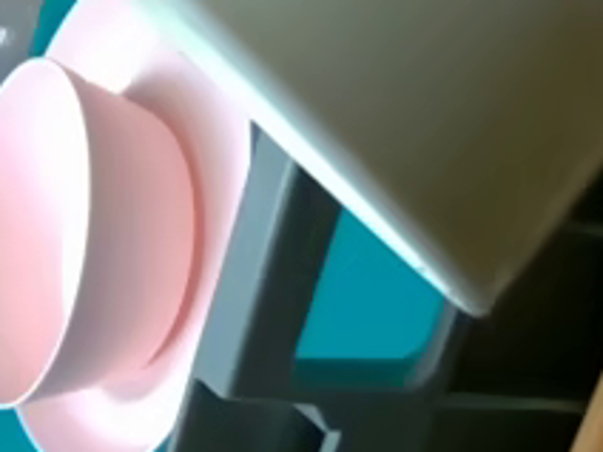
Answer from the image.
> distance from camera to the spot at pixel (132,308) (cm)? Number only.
29.7
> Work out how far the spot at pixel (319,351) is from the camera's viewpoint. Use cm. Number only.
25.2
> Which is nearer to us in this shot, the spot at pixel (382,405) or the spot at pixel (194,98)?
spot at pixel (382,405)
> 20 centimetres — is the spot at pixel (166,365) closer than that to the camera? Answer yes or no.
No
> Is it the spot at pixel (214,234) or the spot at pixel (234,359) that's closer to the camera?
spot at pixel (234,359)
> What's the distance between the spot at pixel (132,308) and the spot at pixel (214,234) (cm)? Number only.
3.7
